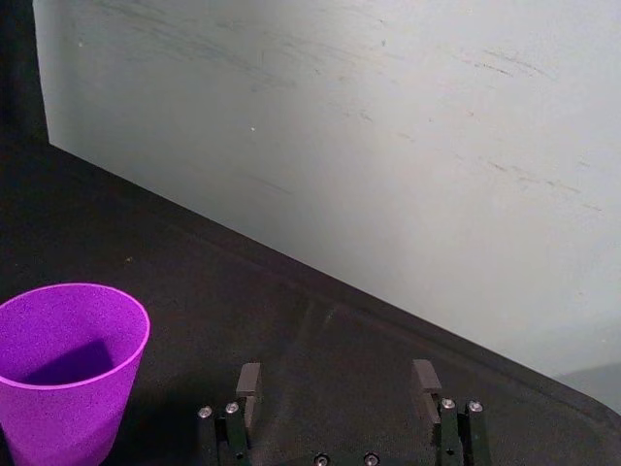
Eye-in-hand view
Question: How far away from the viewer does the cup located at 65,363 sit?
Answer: 208 millimetres

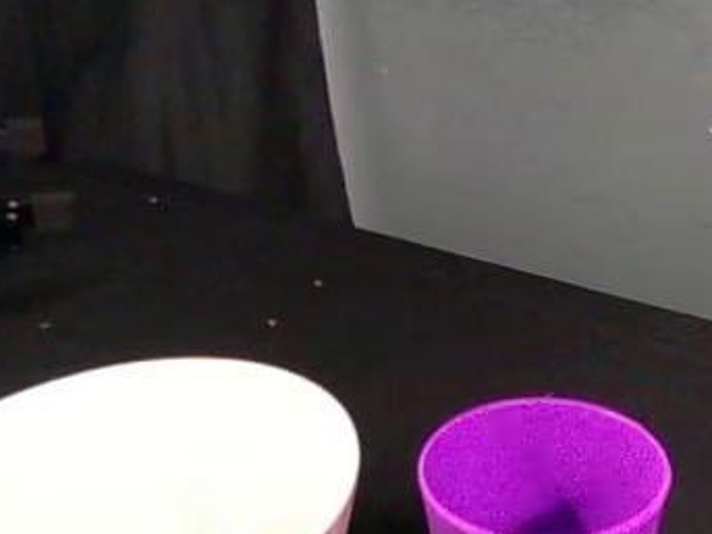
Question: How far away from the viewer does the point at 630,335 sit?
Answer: 436 millimetres

